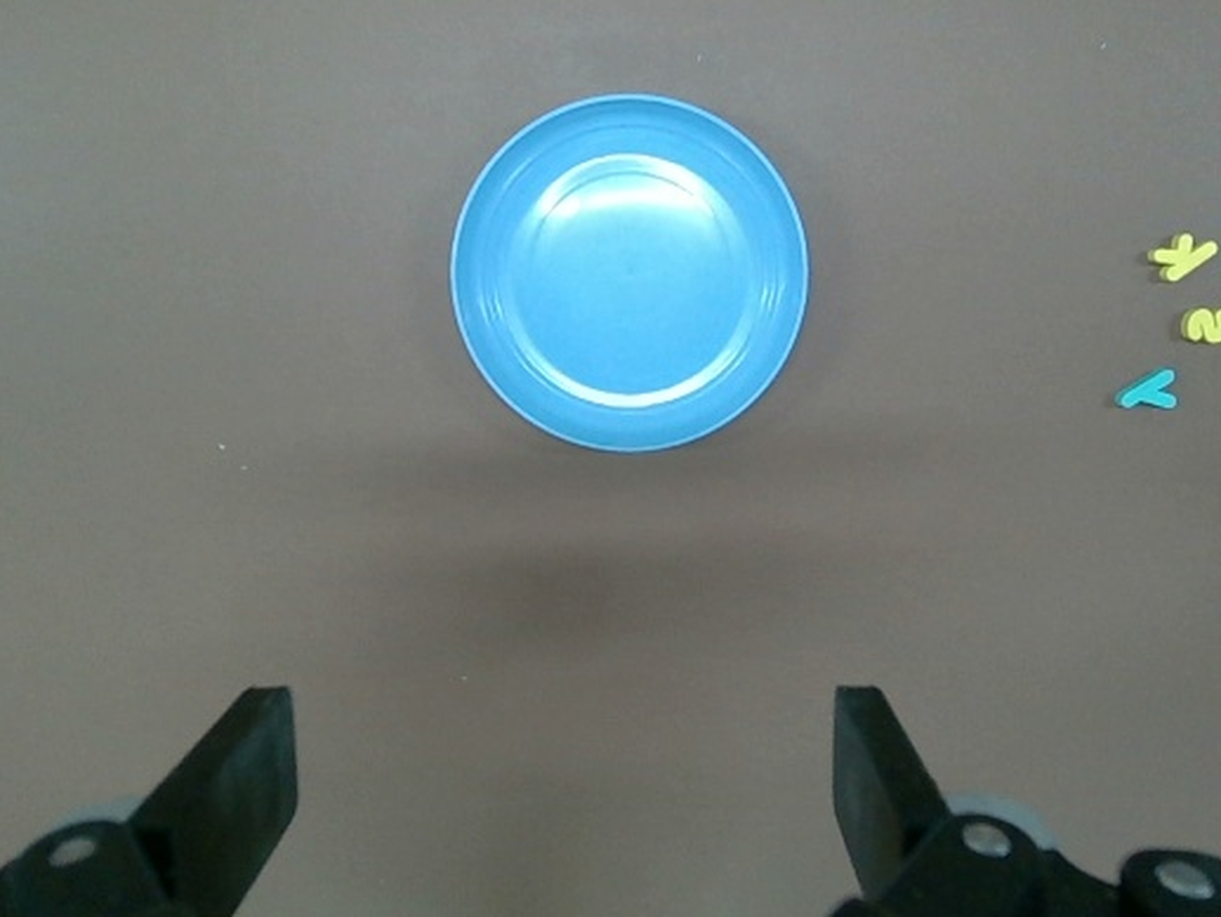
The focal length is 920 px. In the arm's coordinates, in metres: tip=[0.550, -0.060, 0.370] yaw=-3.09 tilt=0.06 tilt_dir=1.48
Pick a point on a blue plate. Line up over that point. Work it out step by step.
Blue plate: at (630, 239)
Going straight down, the gripper lands at: (612, 377)
Offset right in the picture ~ 0.012 m
Offset up in the picture ~ 0.078 m
Picture right, in the arm's axes = (cos(yaw), sin(yaw)) = (cos(-3.09), sin(-3.09)) = (-0.999, -0.052)
Picture up, in the arm's axes = (-sin(yaw), cos(yaw)) = (0.052, -0.999)
Move = offset right * picture right + offset up * picture up = 0.012 * (-0.999, -0.052) + 0.078 * (0.052, -0.999) = (-0.008, -0.079) m
New position = tip + move = (0.550, -0.060) + (-0.008, -0.079) = (0.542, -0.139) m
Distance to move = sqrt((-0.008)**2 + (-0.079)**2) = 0.079 m
Already lined up (within 0.02 m)? 0.079 >= 0.02, so no
